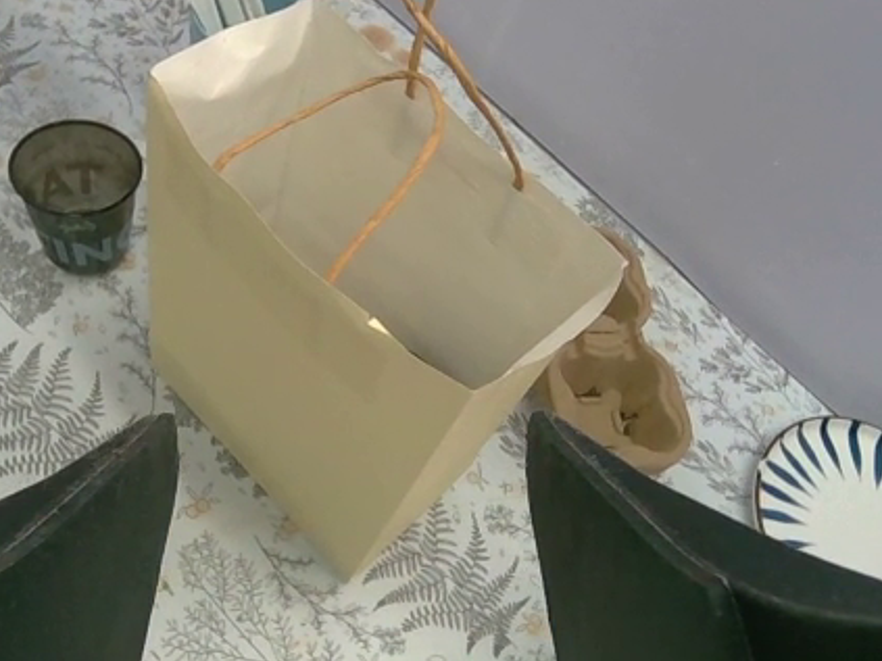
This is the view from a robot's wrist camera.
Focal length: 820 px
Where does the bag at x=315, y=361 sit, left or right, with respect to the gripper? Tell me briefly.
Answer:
Left.
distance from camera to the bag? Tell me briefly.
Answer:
It's 37.9 centimeters away.
